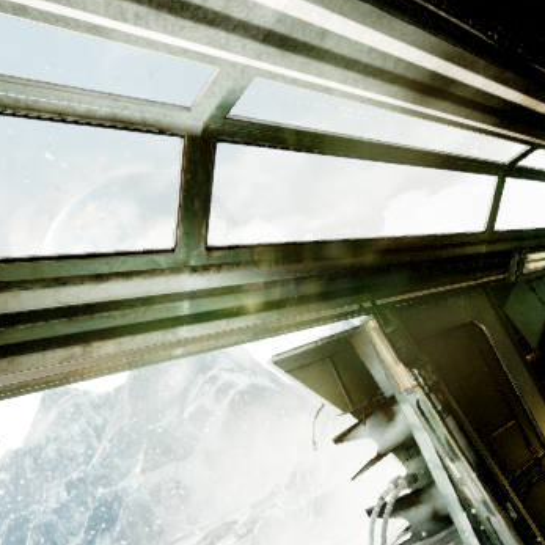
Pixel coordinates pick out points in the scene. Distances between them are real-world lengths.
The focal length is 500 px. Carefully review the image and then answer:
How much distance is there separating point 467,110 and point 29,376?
318 cm

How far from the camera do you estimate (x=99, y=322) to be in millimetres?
2560

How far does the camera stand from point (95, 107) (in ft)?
7.36

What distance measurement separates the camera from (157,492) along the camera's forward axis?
4601 centimetres

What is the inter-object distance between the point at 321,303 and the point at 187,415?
54.1 m

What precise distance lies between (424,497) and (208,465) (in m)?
46.9

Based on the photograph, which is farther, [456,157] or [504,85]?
[456,157]

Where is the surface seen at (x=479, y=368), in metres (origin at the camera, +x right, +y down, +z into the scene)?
(1.95, 0.90, 4.54)

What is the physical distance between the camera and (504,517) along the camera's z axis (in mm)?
3458

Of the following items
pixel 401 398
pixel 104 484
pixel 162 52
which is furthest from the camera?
pixel 104 484

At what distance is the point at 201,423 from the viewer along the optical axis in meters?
54.4

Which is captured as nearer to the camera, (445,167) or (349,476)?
(445,167)

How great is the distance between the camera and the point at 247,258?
3.05 meters

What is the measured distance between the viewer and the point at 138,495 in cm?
4428

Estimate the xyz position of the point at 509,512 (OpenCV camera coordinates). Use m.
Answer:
(1.75, 1.76, 3.54)

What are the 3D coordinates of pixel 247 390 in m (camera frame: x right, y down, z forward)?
(-2.41, 12.35, 53.40)

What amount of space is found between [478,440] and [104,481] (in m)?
62.3

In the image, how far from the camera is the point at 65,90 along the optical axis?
6.90 feet

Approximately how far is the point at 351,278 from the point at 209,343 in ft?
4.15

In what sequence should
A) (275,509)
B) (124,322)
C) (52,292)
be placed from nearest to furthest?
1. (52,292)
2. (124,322)
3. (275,509)

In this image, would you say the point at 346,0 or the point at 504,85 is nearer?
the point at 346,0

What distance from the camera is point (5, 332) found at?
229 cm

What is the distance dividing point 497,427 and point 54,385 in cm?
358
